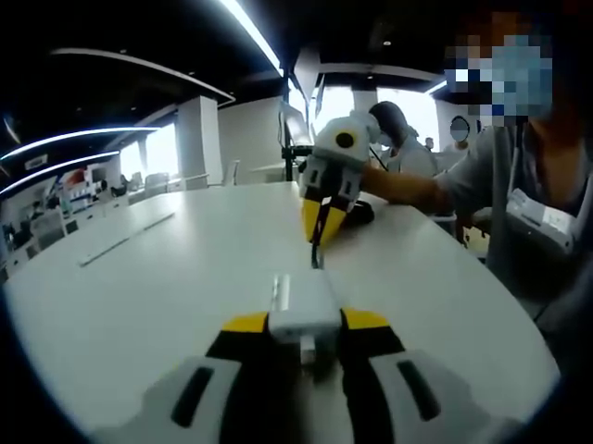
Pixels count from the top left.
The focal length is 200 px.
Q: Estimate how far from the lens the surface at 382,234 is. A rough figure will do. Write numbers in words.
A: Twenty-five centimetres
Q: If I'm looking through this camera, how far away is the surface at 217,204? A rough figure will do. Write numbers in words.
A: Fifty-one centimetres
Q: I want to know how far the surface at 218,116 is from the camera. A rough figure will do. Write numbers in words.
A: Four hundred fifty-four centimetres
Q: Compute the depth difference, the surface at 415,101 minus the white charger adapter at pixel 302,310. A rough figure will do. Write numbers in words.
A: Three hundred fifty-six centimetres
Q: Guess how far the surface at 416,347 is from the lens. A rough figure will do. Write numbers in words.
A: Eight centimetres
